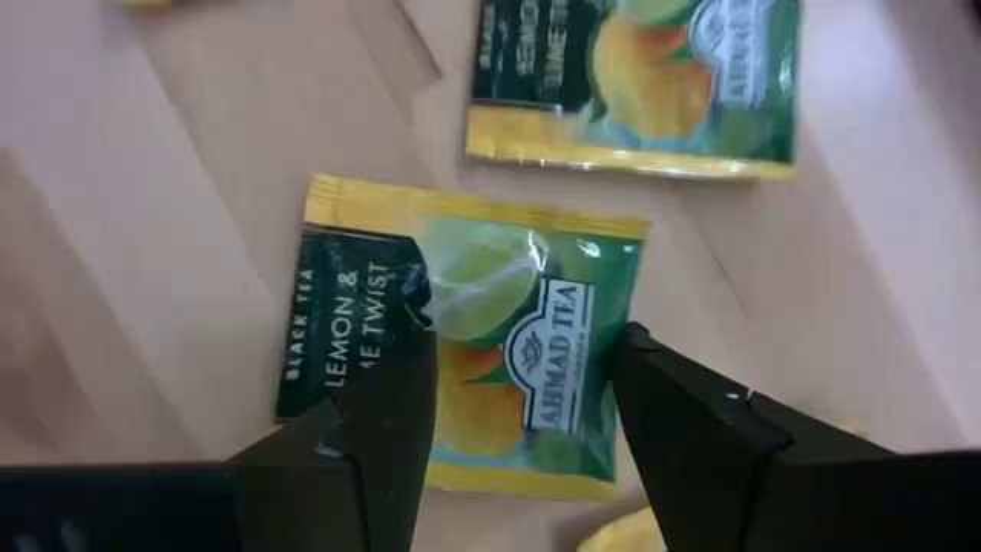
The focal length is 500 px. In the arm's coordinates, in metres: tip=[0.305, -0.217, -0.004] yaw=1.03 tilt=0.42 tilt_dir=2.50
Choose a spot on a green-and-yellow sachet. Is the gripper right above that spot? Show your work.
Green-and-yellow sachet: pixel (460, 356)
Going straight down, the gripper lands at: (536, 356)
Gap right in the image ≈ -0.017 m
Gap up in the image ≈ 0.001 m
Image right, in the arm's axes = (cos(yaw), sin(yaw)) = (cos(1.03), sin(1.03)) = (0.515, 0.857)
Image up, in the arm's axes = (-sin(yaw), cos(yaw)) = (-0.857, 0.515)
Move = gap right × image right + gap up × image up = -0.017 × (0.515, 0.857) + 0.001 × (-0.857, 0.515) = (-0.010, -0.014) m
New position = tip + move = (0.305, -0.217) + (-0.010, -0.014) = (0.295, -0.231) m
Distance to move = √((-0.010)² + (-0.014)²) = 0.017 m
Lined up (within 0.02 m)? 0.017 < 0.02, so yes
